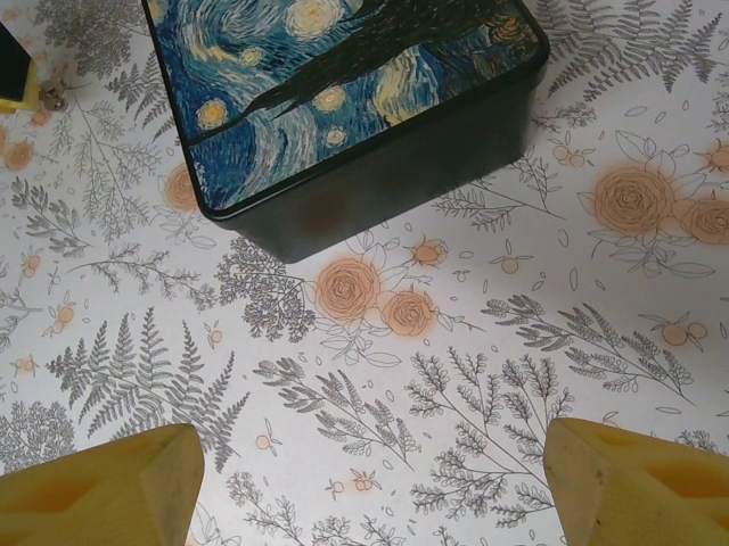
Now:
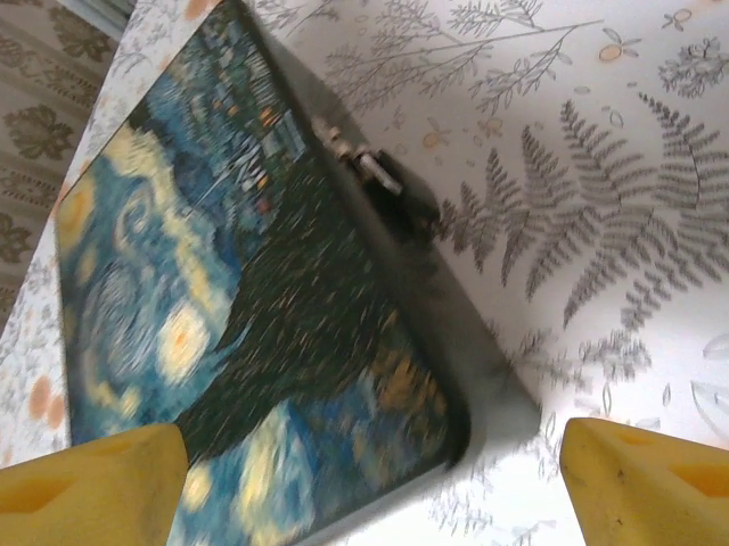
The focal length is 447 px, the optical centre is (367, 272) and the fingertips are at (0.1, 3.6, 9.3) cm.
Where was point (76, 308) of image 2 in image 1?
out of view
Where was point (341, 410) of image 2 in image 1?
[463, 46]
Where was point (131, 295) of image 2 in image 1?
out of view
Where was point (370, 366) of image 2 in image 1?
[487, 23]
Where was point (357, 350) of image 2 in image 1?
[478, 15]
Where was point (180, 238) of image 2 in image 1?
out of view
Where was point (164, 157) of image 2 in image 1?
out of view
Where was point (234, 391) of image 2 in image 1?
[369, 42]
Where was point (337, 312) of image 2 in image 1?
out of view
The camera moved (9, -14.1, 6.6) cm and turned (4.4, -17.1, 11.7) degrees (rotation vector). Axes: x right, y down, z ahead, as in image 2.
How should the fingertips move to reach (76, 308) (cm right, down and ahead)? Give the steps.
Match in image 1: out of view, so can't triangulate
Estimated depth ≈ 22.9 cm
Right of the camera ≈ -15.1 cm
Down from the camera ≈ 1.9 cm
From the fingertips = (right, down, depth) − fingertips = (-15.1, 1.9, 22.9) − (0.1, 3.6, 9.3) = (-15.2, -1.7, 13.6) cm
Between the fingers? no
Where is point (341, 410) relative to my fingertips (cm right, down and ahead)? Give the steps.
Match in image 1: (463, 46)
Lens distortion: small
With the camera's turn undone = (463, 46) rotated by (-4.4, 17.1, -11.7) degrees = (559, 38)
Shift in y = 38 − 410 = -372 px
Pixels from centre = 38 − 272 = -234 px
Depth = (focal length × move down − pixels from centre × move ahead) / shift = (447 × (-14.1) − (-234) × 6.6) / (-372) = (-6302.7 − (-1544.4)) / (-372) = -4758.3 / (-372) = 12.8 cm
Right of the camera = (x − centre x) × depth / focal length = (341 − 367) × 12.8 / 447 = -0.7 cm
Down from the camera = (y − centre y) × depth / focal length = (410 − 272) × 12.8 / 447 = 4.0 cm
From the fingertips = (right, down, depth) − fingertips = (-0.7, 4.0, 12.8) − (0.1, 3.6, 9.3) = (-0.8, 0.4, 3.5) cm
Between the fingers? no
